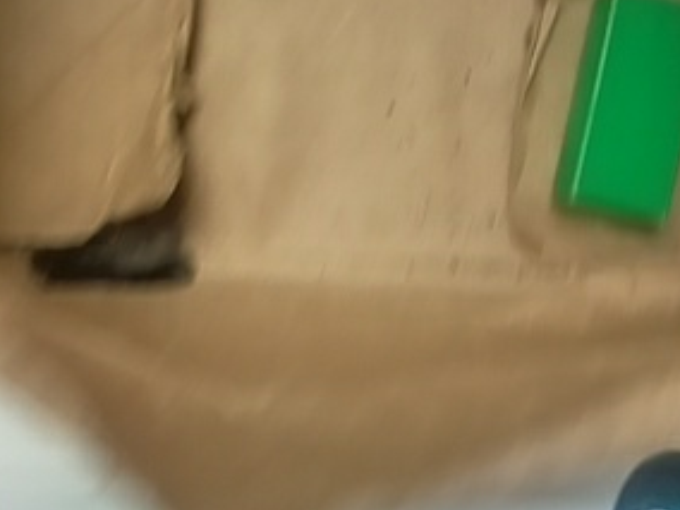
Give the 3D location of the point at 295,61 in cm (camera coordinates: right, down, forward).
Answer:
(-1.4, -6.3, 25.6)

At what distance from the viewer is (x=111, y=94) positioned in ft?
0.822

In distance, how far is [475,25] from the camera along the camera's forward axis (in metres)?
0.259

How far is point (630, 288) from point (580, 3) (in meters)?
0.092

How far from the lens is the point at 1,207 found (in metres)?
0.247

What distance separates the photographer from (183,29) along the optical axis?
0.816 feet

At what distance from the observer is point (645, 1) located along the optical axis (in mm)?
243

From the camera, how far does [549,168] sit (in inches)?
10.09

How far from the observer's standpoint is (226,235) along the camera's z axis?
253 millimetres

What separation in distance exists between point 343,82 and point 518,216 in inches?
2.79

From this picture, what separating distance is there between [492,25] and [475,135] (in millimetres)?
36

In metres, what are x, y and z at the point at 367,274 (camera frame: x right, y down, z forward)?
(0.009, 0.006, 0.256)

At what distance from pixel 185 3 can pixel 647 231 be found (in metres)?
0.163

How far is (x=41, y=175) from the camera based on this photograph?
24.8 centimetres

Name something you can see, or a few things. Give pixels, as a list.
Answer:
- paper bag (343, 436)
